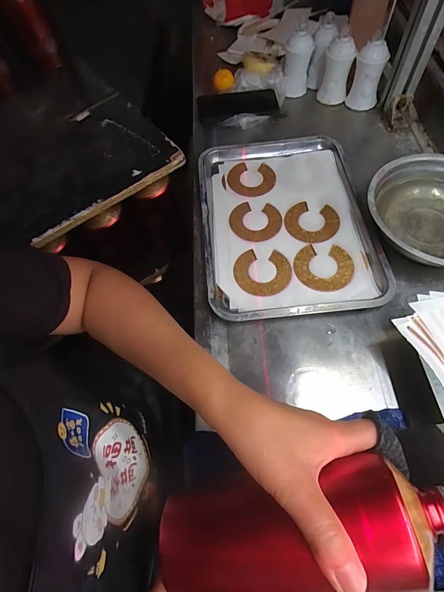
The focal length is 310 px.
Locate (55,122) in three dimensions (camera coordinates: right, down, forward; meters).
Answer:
(-0.316, -0.328, 0.581)

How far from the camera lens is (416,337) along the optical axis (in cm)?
34.5

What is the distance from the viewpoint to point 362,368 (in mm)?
390

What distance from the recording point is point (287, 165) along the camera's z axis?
0.555 metres

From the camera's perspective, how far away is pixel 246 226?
1.625ft

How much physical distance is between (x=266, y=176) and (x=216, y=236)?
156 mm

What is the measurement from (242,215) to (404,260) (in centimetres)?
25.1

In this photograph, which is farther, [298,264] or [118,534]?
[298,264]

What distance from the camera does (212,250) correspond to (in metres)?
0.463

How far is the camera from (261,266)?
0.459 metres

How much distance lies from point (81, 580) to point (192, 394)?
0.138 metres

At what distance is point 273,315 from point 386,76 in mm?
521

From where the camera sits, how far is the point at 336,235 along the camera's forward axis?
0.471m

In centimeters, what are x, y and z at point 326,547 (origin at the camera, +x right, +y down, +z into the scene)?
(5.8, 14.0, 17.1)

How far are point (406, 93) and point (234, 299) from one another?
515 millimetres

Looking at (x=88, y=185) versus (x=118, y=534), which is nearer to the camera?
(x=118, y=534)

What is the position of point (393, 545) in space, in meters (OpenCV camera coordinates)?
(0.105, 0.153, 0.188)

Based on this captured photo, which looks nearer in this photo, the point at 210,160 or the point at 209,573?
the point at 209,573

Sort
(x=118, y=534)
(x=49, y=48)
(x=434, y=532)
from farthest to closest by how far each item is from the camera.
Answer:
1. (x=49, y=48)
2. (x=118, y=534)
3. (x=434, y=532)

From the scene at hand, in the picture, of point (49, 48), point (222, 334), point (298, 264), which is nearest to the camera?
point (222, 334)

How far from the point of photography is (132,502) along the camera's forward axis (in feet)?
0.954

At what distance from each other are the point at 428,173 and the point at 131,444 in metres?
0.561

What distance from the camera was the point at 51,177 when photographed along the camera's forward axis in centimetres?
49.5
